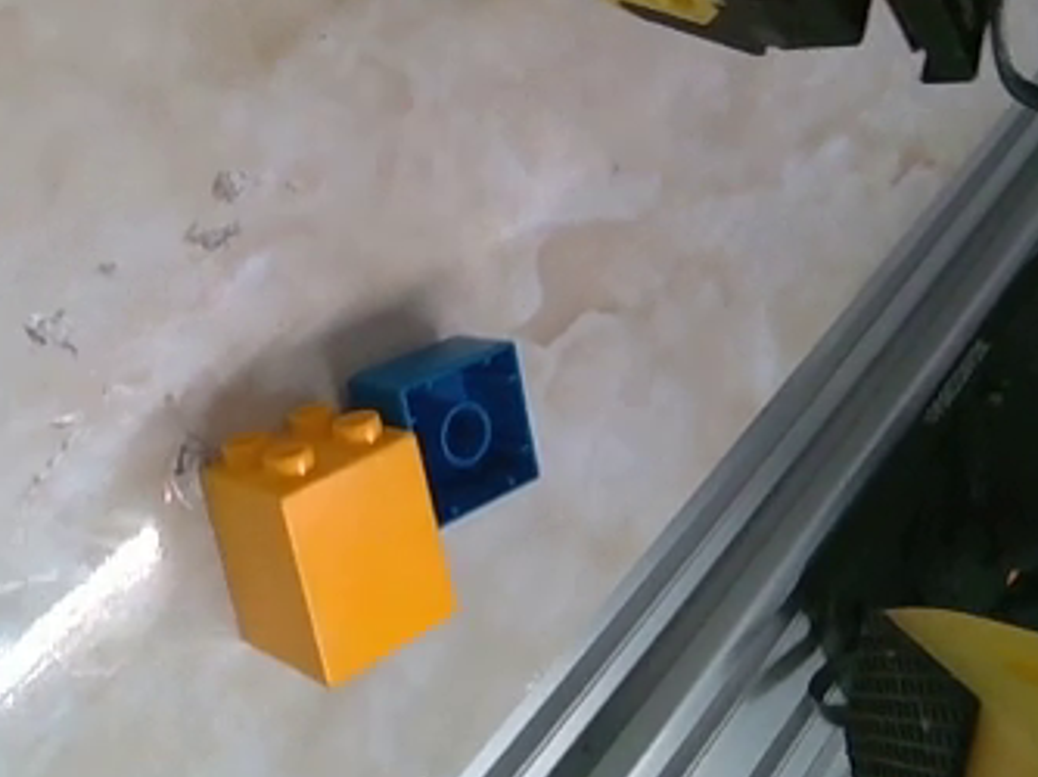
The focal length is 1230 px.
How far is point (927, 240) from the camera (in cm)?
40.2
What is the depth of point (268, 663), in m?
0.251
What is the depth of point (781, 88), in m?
0.354
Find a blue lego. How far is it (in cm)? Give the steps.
Pixel: (449, 393)
Edge pixels: (422, 349), (480, 506)
Apparent span = √((480 − 422)² + (506 − 349)²) = 167 px
Real span ≈ 3.5 cm
Depth = focal length × real span / apparent span = 1230 × 3.5 / 167 = 25.8 cm
